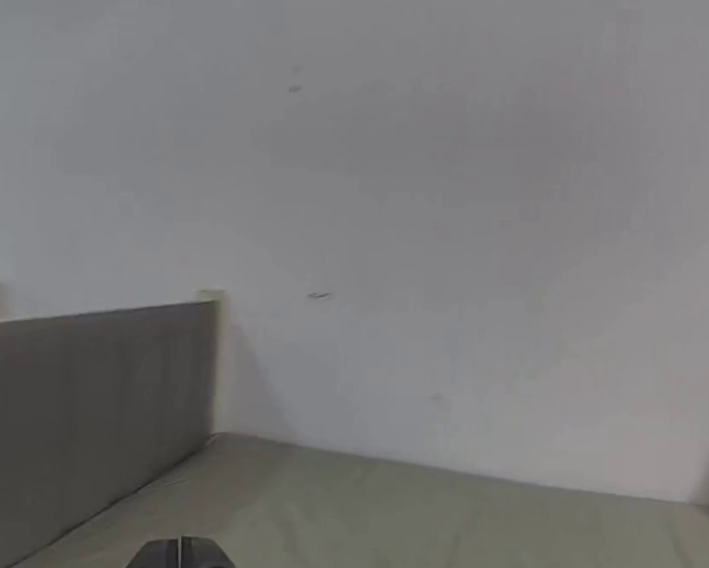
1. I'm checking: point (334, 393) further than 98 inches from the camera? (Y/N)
N
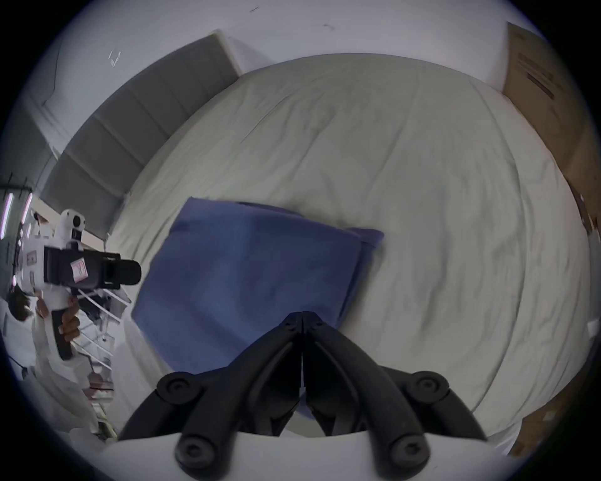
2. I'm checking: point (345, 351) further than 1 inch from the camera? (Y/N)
Y
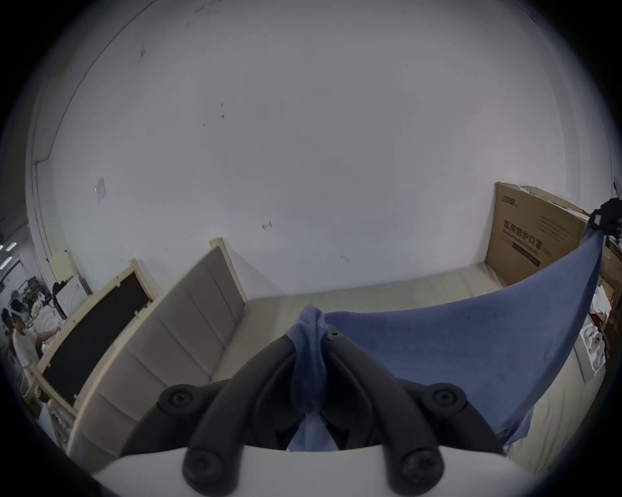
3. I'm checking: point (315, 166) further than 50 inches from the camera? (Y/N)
N
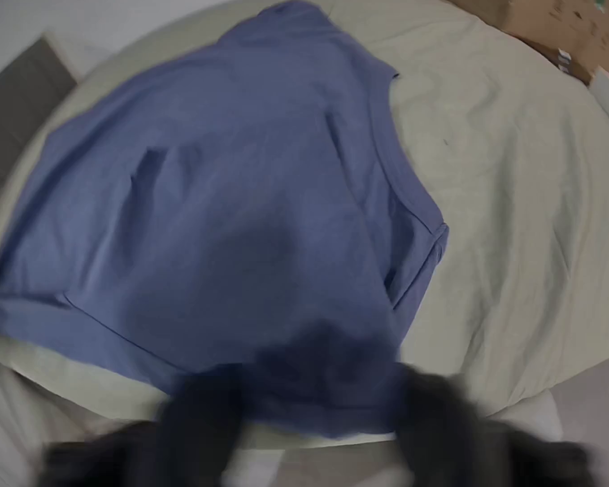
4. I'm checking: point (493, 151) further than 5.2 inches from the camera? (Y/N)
Y
